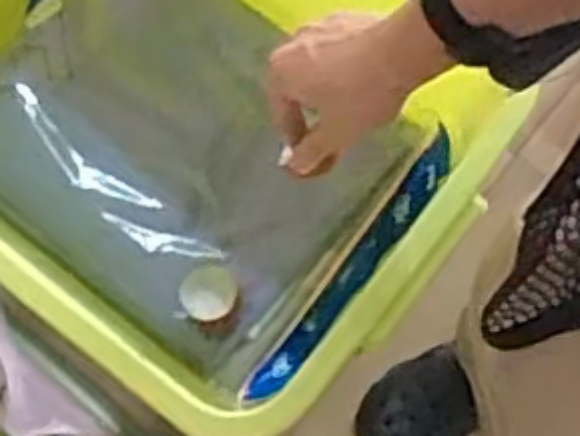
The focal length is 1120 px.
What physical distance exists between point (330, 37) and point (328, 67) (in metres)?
0.026

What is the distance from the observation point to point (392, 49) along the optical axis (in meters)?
0.635

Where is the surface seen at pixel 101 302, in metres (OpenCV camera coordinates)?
(-0.168, 0.074, 1.006)

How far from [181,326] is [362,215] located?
0.621ft

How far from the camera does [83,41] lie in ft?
3.429

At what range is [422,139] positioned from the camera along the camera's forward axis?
39.63 inches

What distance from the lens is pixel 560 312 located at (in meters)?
0.496

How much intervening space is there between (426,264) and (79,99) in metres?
0.403

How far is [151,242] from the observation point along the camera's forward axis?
1.011 m

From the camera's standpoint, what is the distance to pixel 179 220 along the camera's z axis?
1.005 meters

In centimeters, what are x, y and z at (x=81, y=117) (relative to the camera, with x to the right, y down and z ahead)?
(-19.0, -9.2, 101.7)

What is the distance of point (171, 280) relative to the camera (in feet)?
3.335

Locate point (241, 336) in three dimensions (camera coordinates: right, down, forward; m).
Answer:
(-0.043, 0.104, 1.005)

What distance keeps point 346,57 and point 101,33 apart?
17.40 inches

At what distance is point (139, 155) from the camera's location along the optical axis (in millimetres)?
1016

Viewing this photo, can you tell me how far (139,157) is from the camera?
101.6 centimetres

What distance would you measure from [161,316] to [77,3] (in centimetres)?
30.6
